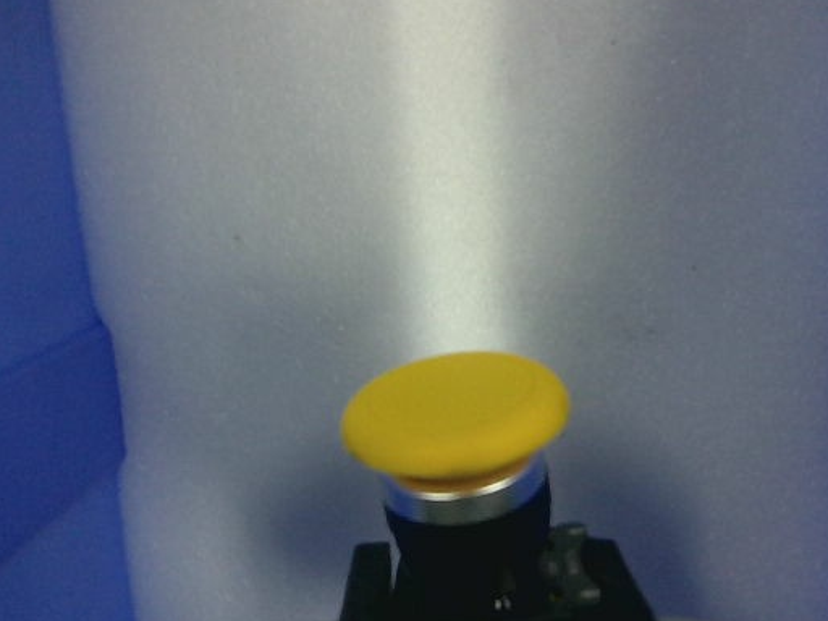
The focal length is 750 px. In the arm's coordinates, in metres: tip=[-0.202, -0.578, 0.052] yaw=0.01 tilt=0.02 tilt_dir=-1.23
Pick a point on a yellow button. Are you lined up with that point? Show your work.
Yellow button: at (463, 414)
Spot straight below the gripper: (484, 589)
Offset right in the image: about -0.005 m
Offset up in the image: about 0.043 m
Image right, in the arm's axes = (cos(yaw), sin(yaw)) = (cos(0.01), sin(0.01)) = (1.000, 0.010)
Image up, in the arm's axes = (-sin(yaw), cos(yaw)) = (-0.010, 1.000)
Move = offset right * image right + offset up * image up = -0.005 * (1.000, 0.010) + 0.043 * (-0.010, 1.000) = (-0.005, 0.043) m
Goal = tip + move = (-0.202, -0.578) + (-0.005, 0.043) = (-0.207, -0.535) m
Length of the move = sqrt((-0.005)^2 + 0.043^2) = 0.043 m
Lined up (within 0.02 m)? 0.043 >= 0.02, so no
